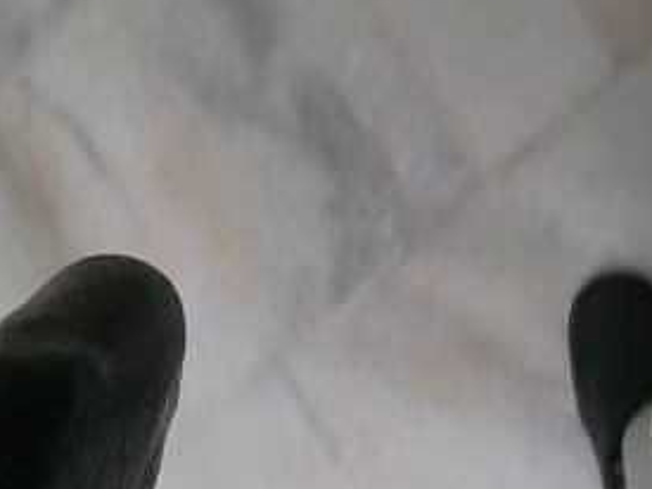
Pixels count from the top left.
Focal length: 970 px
From this vantage point, how far off is the surface at <408, 293>?

approx. 65.1 cm

What's the depth of the surface at <534, 385> in this frame?

approx. 63.6 cm

How far is the surface at <456, 390> located from the surface at <534, 385>?

approx. 5.3 cm

Work out how far the surface at <69, 41> is from the surface at <541, 103>.

approx. 32.7 cm

How far is the surface at <290, 468> from me, looking through this camera?

approx. 67.6 cm

Can you tell how far the surface at <541, 103> is from the camera?

approx. 62.3 cm

